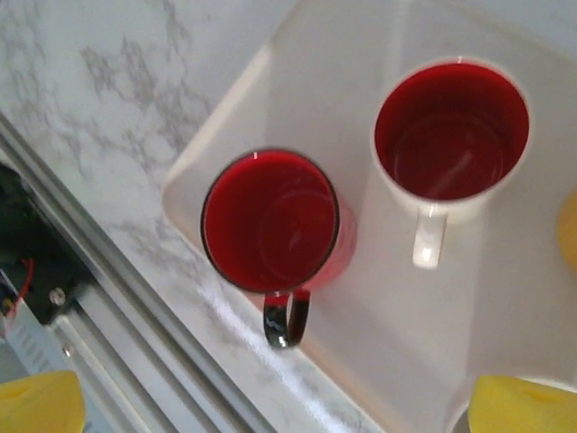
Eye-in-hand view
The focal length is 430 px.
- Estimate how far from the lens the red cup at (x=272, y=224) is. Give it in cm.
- Approximately 33.6 cm.
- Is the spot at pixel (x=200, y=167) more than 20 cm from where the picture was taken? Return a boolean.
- true
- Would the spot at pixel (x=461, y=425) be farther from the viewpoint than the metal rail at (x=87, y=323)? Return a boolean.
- false
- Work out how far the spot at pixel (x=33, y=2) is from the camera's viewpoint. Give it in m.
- 0.485 m.
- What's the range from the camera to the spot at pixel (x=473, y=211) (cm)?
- The spot at pixel (x=473, y=211) sits about 26.7 cm away.
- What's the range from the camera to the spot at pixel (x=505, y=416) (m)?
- Roughly 0.081 m from the viewpoint.
